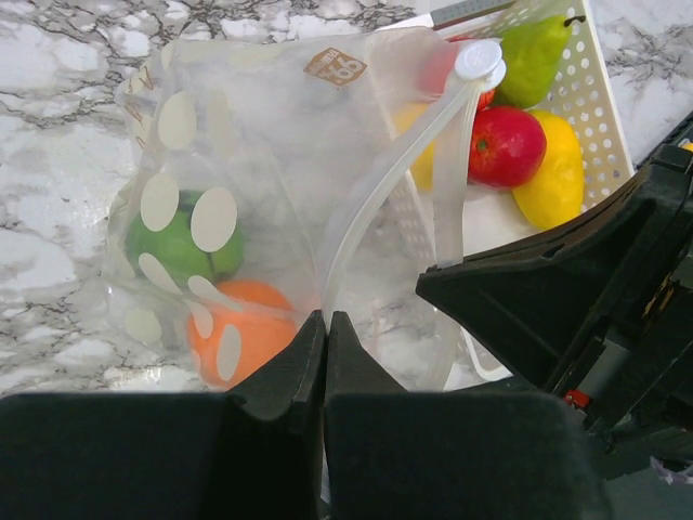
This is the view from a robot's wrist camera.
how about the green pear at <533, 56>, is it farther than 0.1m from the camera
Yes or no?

yes

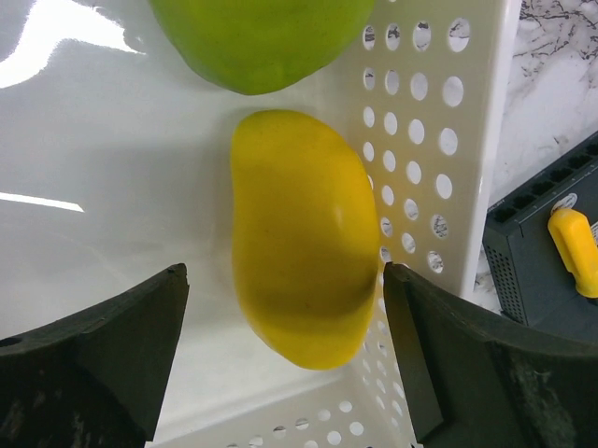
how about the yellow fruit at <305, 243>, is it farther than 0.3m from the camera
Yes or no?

no

